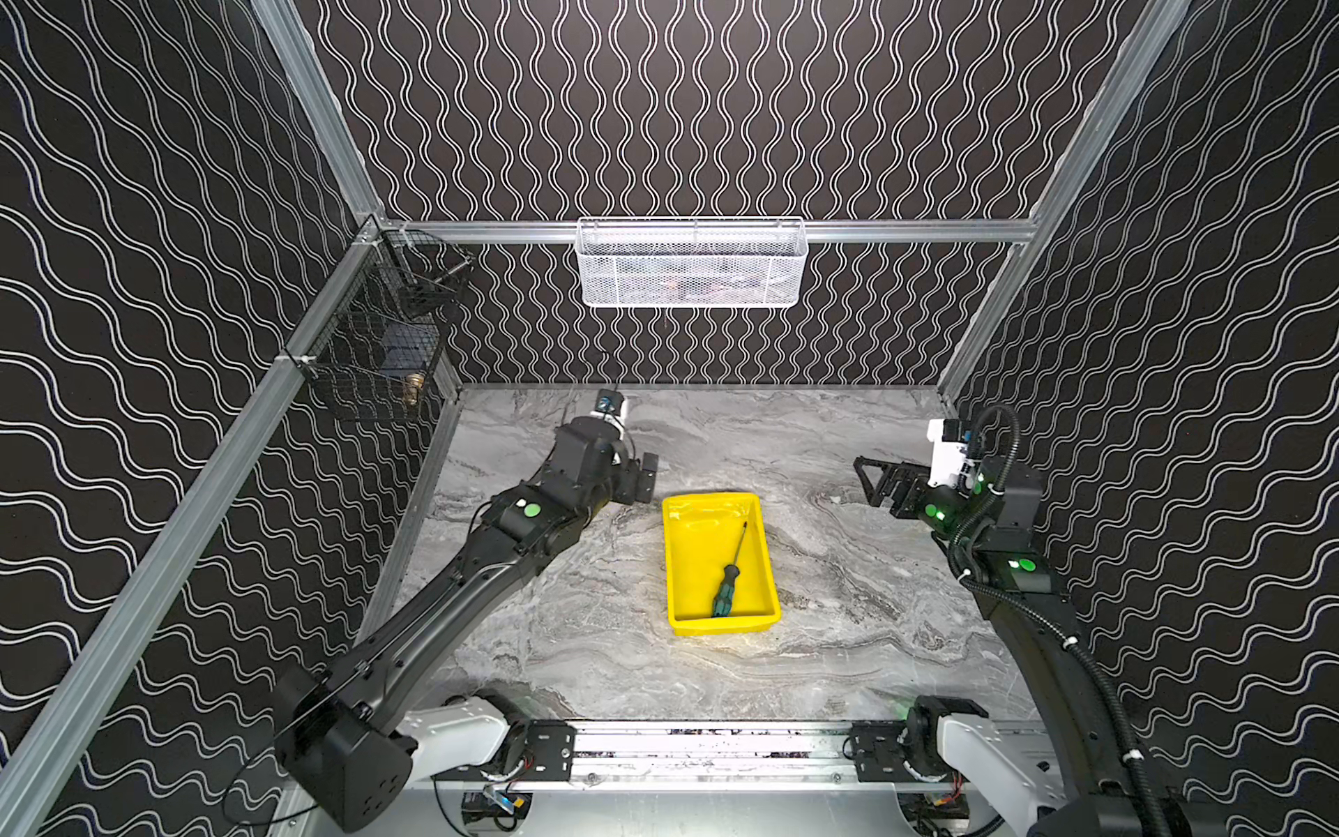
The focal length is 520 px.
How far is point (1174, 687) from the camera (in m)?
0.69
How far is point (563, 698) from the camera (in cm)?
81.0
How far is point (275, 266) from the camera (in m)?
0.72
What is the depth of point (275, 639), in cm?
71.2
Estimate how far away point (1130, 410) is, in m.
0.75
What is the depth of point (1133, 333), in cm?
74.8
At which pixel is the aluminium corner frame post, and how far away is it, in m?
(1021, 260), 0.976 m
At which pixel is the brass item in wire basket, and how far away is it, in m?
(411, 387), 0.836 m
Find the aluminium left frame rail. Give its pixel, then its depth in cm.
(155, 559), 53.0 cm
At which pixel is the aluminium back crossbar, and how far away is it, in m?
(390, 229), 0.929 m
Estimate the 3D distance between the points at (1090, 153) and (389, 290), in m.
1.23
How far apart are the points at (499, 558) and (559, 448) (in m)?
0.13
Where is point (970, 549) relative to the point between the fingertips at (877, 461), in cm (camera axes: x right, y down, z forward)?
3.0, 9.3, -18.9
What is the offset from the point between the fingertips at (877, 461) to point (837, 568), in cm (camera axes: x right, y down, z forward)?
-0.5, 20.1, 17.1
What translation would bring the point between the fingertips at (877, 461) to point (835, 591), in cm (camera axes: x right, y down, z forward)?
-1.9, 23.5, 14.2
